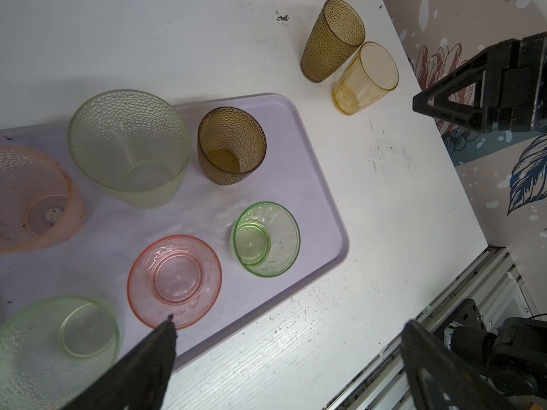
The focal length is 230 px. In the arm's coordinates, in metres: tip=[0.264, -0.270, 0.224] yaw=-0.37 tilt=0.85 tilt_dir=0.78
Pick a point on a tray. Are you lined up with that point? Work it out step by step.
Tray: pixel (82, 267)
Spot straight below the gripper: (211, 294)
Error right in the image ≈ -0.127 m
Error up in the image ≈ 0.030 m
Image right, in the arm's axes = (cos(yaw), sin(yaw)) = (cos(-0.37), sin(-0.37)) = (0.932, -0.362)
Image up, in the arm's axes = (-sin(yaw), cos(yaw)) = (0.362, 0.932)
Move = error right * image right + error up * image up = -0.127 * (0.932, -0.362) + 0.030 * (0.362, 0.932) = (-0.108, 0.074) m
Target = tip + move = (0.264, -0.270) + (-0.108, 0.074) = (0.156, -0.196) m
Distance to move = sqrt((-0.108)^2 + 0.074^2) = 0.131 m
Lined up (within 0.02 m)? 0.131 >= 0.02, so no
